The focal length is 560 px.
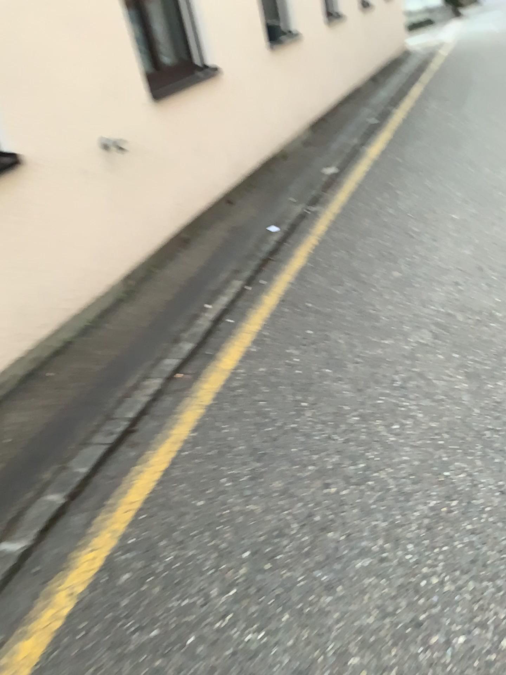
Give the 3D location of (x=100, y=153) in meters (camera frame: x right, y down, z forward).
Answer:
(-0.88, -1.03, 3.29)

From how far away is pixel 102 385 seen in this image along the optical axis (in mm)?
2652

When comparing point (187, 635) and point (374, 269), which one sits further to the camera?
point (374, 269)

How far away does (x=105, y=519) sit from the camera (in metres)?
1.92

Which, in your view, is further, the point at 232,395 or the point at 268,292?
the point at 268,292

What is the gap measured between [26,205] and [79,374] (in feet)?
2.86

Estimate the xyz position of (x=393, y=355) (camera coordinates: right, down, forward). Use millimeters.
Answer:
(603, 110, 2412)

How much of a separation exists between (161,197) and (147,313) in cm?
103

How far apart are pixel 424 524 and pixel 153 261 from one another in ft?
9.34

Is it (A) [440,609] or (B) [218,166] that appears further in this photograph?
(B) [218,166]

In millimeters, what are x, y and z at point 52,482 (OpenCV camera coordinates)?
(-743, 569, 2107)

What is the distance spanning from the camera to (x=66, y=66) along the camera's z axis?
3.05 meters

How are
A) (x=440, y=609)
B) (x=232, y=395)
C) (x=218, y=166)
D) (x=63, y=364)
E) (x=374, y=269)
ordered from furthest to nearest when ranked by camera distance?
(x=218, y=166)
(x=374, y=269)
(x=63, y=364)
(x=232, y=395)
(x=440, y=609)

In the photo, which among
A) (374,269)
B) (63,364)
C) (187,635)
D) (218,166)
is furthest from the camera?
(218,166)

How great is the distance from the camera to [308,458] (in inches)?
77.2

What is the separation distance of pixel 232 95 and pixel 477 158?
218 cm

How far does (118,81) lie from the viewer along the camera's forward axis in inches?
137

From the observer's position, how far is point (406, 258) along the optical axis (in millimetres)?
3275

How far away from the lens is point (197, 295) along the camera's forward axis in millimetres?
3430

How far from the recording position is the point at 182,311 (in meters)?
3.27

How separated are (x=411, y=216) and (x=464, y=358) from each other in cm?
187

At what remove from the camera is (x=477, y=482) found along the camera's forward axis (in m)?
1.67

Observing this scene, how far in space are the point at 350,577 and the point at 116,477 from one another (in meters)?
0.99
